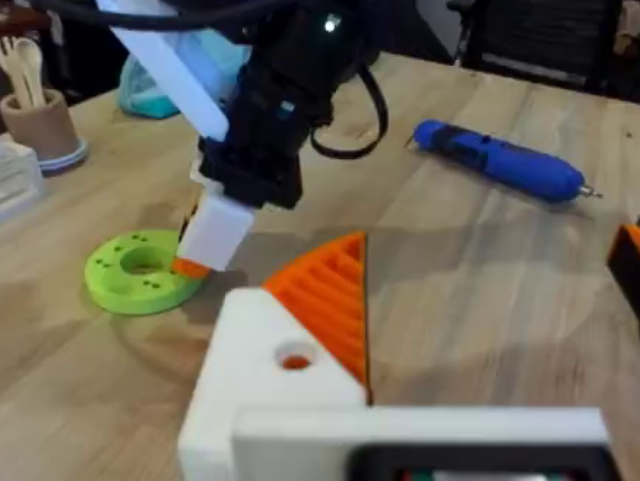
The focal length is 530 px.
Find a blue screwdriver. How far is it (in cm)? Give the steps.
Location: (535, 173)
Edges: (418, 126), (596, 197)
Apparent span = sqrt((596 - 418)^2 + (197 - 126)^2) = 192 px
Actual span ≈ 22.1 cm
Depth = focal length * actual span / apparent span = 530 * 22.1 / 192 = 61.0 cm
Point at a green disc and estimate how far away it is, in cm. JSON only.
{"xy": [133, 284], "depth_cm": 39.7}
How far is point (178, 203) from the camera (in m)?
0.526
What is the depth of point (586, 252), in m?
0.512
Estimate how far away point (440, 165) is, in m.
0.636
